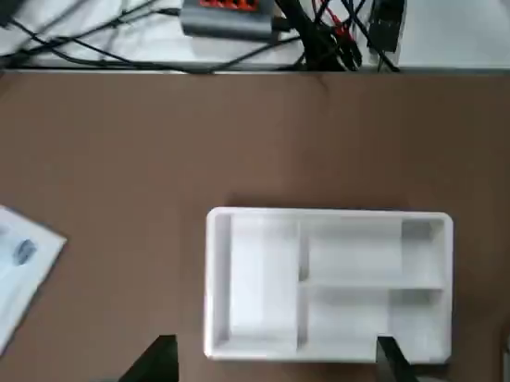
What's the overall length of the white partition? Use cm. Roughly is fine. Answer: Roughly 24 centimeters.
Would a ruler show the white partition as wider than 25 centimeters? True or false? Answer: False.
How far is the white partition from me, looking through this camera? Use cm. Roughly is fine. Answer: Roughly 38 centimeters.
